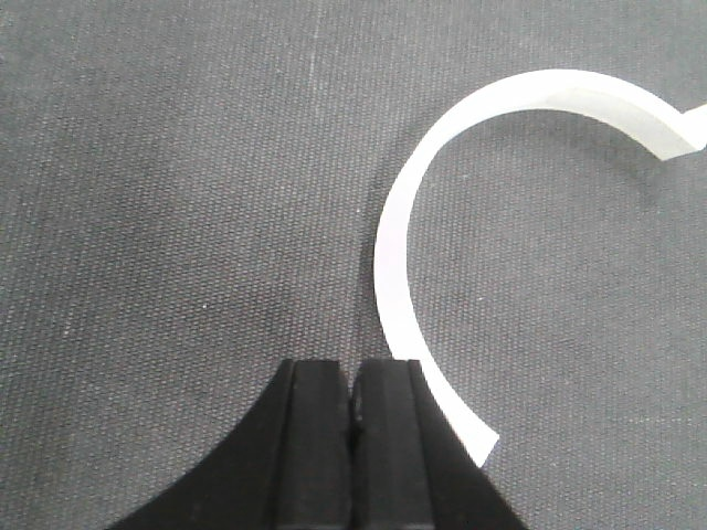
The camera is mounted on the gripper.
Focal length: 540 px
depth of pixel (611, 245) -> 0.236 m.
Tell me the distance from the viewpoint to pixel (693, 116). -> 0.243 m.
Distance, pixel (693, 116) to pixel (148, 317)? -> 0.245 m.
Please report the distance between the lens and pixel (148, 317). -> 0.204 m.
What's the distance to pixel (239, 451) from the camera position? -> 0.078 m.
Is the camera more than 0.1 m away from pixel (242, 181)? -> Yes.
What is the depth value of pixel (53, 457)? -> 0.191 m.
